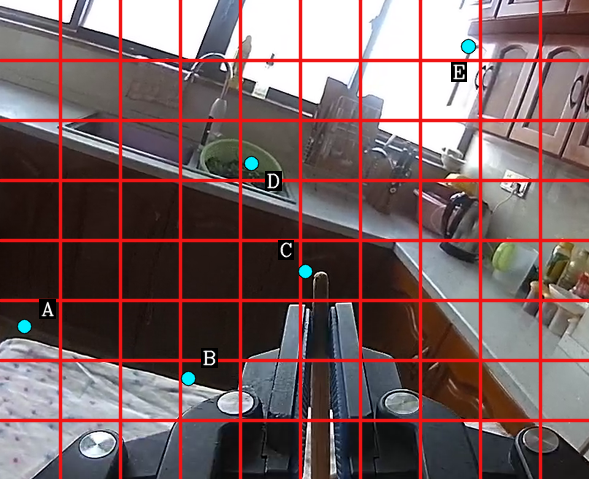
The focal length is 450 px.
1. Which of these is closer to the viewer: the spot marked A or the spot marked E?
The spot marked A
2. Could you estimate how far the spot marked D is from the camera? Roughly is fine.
5 ft
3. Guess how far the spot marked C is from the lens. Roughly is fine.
5 ft
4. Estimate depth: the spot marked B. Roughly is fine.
5 ft
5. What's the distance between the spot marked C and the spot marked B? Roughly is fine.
2 ft
